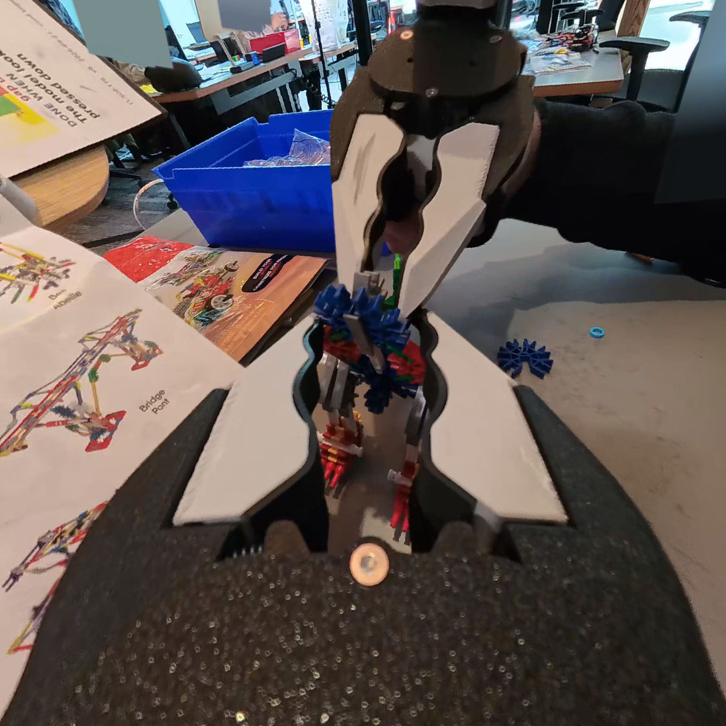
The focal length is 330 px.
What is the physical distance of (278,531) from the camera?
6.0cm

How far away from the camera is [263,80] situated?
2066 mm

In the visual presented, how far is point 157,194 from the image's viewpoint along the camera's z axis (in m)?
2.93

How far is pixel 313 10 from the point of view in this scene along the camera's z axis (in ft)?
7.27

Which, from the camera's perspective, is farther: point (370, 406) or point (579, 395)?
point (579, 395)

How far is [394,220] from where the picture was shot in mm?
188

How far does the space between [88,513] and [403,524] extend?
13.9 cm

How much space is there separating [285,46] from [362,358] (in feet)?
9.72

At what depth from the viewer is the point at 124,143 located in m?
3.34

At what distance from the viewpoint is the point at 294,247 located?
1.366ft

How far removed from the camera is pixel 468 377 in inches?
3.74

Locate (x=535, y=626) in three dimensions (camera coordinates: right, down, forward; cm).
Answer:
(2.3, 3.5, 4.5)

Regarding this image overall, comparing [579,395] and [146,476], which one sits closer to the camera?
[146,476]

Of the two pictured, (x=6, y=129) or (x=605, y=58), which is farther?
(x=605, y=58)

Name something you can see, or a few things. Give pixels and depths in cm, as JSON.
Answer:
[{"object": "loose blue connector", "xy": [525, 358], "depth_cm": 24.6}, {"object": "bagged picture booklet", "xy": [236, 293], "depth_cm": 35.2}, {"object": "blue bin", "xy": [254, 194], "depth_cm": 36.6}, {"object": "grey table", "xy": [623, 427], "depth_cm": 20.4}, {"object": "small construction-toy model", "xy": [344, 353], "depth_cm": 14.4}, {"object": "instruction sheet", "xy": [86, 362], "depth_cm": 11.9}]

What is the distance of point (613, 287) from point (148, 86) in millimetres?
2654

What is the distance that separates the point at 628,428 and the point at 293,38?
308.0cm

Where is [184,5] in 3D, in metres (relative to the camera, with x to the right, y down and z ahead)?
(-2.514, -5.070, 4.651)
